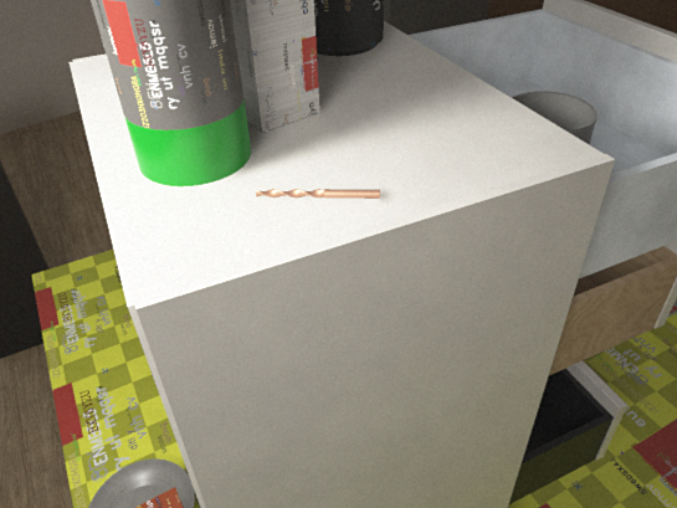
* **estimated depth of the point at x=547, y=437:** 0.78 m
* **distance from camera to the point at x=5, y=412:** 1.79 m
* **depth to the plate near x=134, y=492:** 0.88 m
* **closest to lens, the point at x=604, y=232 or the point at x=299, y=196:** the point at x=299, y=196
